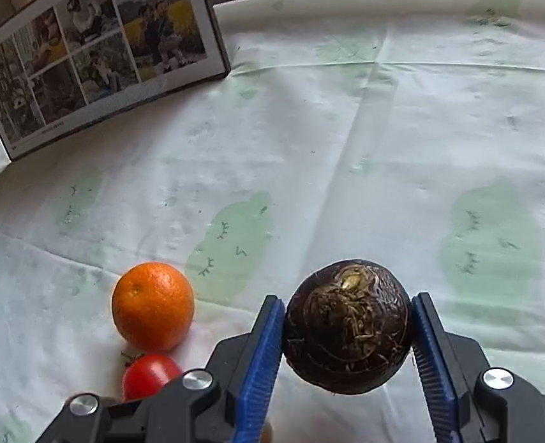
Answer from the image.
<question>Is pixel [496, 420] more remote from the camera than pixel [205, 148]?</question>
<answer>No</answer>
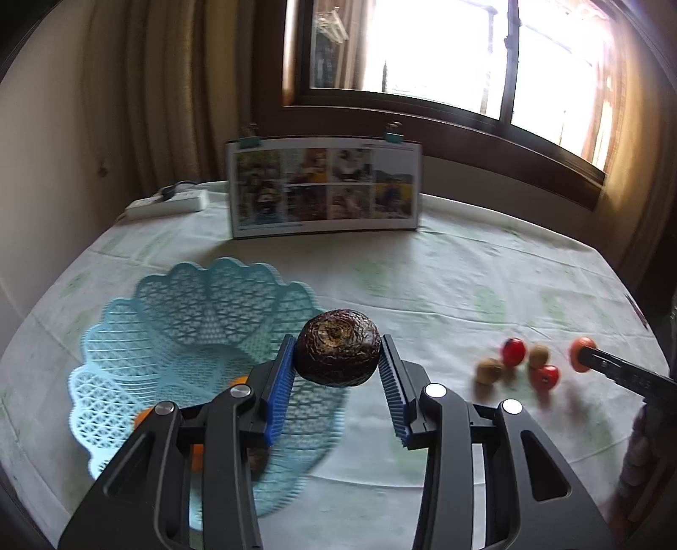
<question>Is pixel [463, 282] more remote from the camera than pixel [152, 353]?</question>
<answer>Yes</answer>
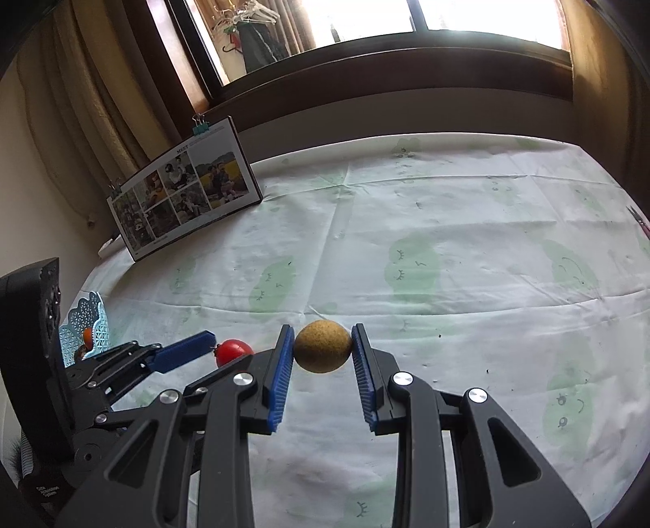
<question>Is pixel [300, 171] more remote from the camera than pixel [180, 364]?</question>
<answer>Yes</answer>
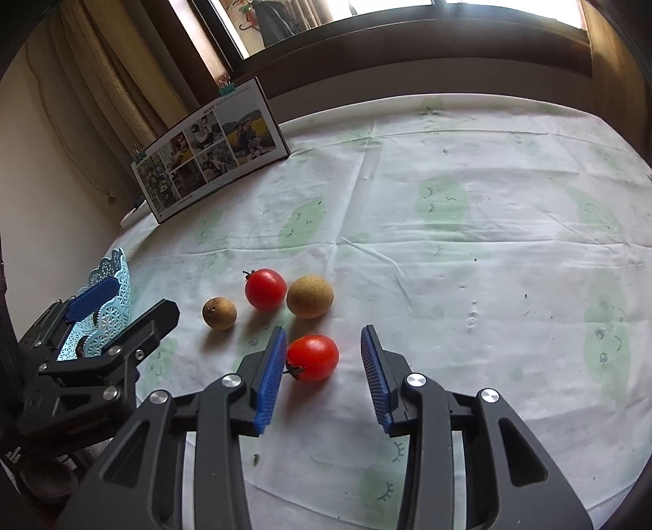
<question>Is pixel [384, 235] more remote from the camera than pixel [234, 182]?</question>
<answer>No</answer>
